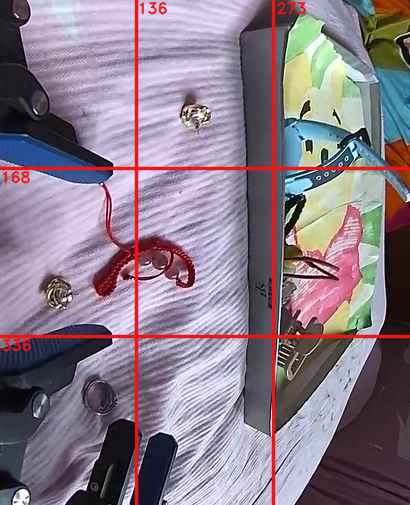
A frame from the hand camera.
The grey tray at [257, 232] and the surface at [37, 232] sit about 14.8 cm from each other.
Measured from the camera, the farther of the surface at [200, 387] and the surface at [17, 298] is the surface at [200, 387].
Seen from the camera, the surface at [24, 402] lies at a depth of 6.7 cm.
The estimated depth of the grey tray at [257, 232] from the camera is 22.7 cm.
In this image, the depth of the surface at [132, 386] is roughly 18.5 cm.
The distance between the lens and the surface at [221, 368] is 23.4 cm.
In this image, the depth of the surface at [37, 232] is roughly 11.9 cm.
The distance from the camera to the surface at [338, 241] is 38.3 cm.
